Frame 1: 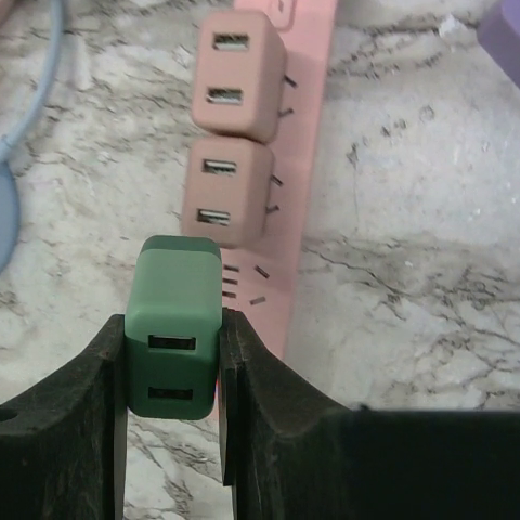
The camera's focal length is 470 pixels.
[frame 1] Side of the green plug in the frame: left.
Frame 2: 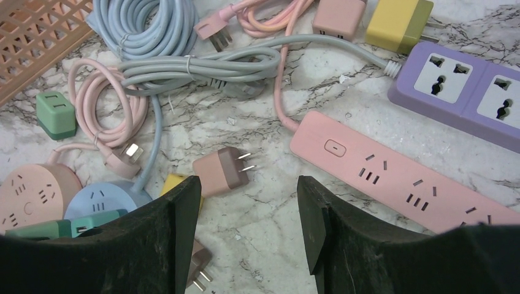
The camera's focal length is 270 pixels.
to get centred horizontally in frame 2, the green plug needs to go right.
